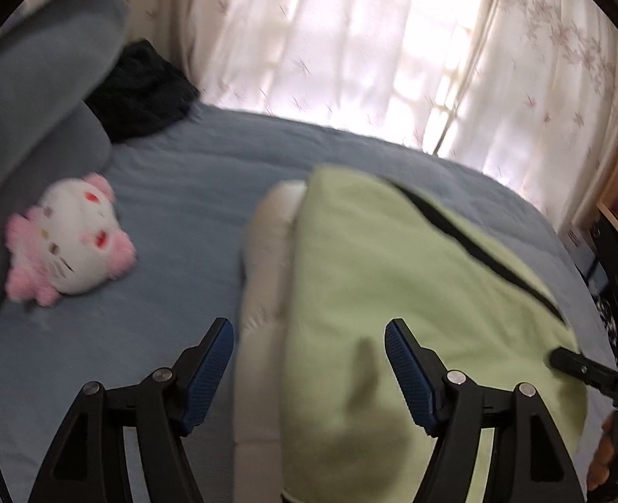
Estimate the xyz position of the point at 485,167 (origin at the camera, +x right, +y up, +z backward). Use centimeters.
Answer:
(73.5, 35.1, -89.1)

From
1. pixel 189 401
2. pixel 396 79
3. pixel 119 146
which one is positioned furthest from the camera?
pixel 396 79

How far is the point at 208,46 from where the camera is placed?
67.9cm

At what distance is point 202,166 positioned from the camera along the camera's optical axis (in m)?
0.594

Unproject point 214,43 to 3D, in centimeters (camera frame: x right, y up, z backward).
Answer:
(-32.6, 72.9, -67.9)

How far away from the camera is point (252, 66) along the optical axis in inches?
29.81

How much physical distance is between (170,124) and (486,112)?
1.111 meters

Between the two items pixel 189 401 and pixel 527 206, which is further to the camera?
pixel 527 206

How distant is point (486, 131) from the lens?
0.787 meters

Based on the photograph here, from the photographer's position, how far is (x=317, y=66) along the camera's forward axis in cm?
74.8

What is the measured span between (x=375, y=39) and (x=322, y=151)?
17.71 inches

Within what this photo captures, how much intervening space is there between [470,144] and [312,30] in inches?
28.42

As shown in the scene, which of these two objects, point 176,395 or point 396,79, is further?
point 396,79

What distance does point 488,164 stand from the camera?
87.7cm

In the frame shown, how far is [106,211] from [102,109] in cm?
49.6

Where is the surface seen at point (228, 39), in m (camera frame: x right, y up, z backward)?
(-0.276, 0.742, -0.677)

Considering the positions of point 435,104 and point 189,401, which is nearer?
point 189,401

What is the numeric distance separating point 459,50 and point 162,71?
39.53 inches

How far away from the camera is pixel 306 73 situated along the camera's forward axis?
0.770m

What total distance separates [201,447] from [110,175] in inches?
24.88

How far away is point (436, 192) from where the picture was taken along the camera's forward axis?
2.331 ft

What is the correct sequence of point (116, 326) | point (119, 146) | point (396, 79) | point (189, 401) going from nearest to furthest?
1. point (189, 401)
2. point (116, 326)
3. point (119, 146)
4. point (396, 79)

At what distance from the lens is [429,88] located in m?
0.740
